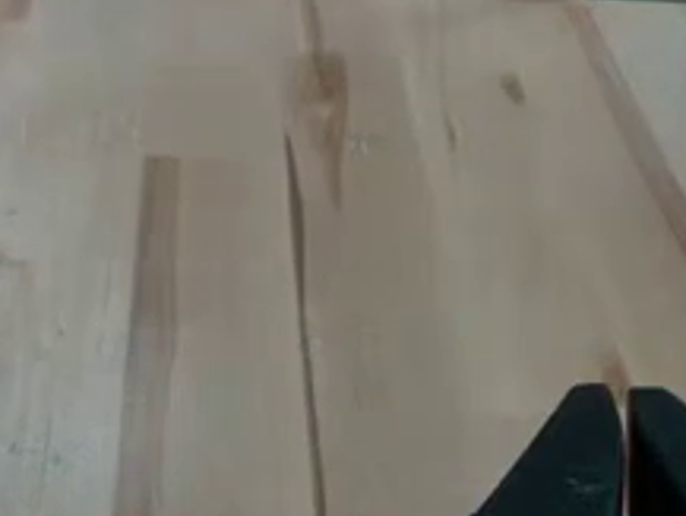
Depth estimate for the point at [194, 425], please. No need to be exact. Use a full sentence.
Seen from the camera, the point at [194, 425] lies at a depth of 259 mm.
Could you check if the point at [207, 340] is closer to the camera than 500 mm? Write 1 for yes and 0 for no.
1
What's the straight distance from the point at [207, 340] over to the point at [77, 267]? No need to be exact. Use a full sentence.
Measured point to point, the point at [207, 340] and the point at [77, 267] are 44 mm apart.
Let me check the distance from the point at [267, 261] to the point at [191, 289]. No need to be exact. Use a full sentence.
The point at [267, 261] and the point at [191, 289] sit about 23 mm from each other.
